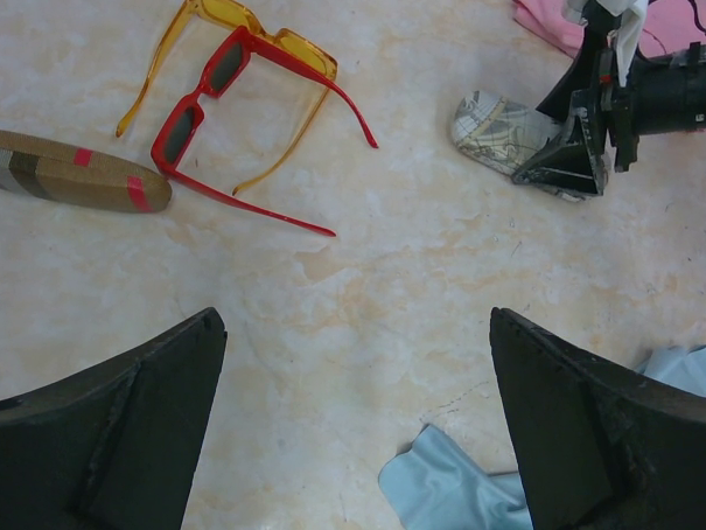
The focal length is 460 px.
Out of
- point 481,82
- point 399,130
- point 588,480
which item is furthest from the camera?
point 481,82

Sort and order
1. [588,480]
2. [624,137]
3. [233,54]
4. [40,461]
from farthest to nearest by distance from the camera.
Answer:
[233,54] → [624,137] → [588,480] → [40,461]

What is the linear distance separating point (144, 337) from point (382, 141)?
0.26 m

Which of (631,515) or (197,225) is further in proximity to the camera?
(197,225)

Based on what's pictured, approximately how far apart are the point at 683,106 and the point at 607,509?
338mm

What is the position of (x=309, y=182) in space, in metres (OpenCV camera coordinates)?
(-0.038, -0.072, 0.401)

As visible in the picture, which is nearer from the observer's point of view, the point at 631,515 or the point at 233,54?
the point at 631,515

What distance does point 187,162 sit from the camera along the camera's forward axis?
0.38 m

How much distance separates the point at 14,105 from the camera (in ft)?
1.21

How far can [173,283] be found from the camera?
0.36 m

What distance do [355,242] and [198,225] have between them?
0.13 metres

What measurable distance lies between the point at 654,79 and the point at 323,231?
0.874 feet

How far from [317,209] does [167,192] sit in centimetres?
12.2

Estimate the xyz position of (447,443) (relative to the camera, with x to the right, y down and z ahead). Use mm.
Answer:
(74, 139, 355)

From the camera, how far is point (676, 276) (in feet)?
1.47

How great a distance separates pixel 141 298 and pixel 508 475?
318mm

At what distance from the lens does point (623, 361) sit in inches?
16.23

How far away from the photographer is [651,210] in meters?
0.46

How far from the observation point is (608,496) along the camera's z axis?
78 millimetres

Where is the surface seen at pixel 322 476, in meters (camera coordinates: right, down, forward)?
(-0.023, 0.158, 0.339)

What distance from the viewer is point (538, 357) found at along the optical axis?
10.9 centimetres

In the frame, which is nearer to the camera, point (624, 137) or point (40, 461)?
point (40, 461)

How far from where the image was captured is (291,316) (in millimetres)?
367
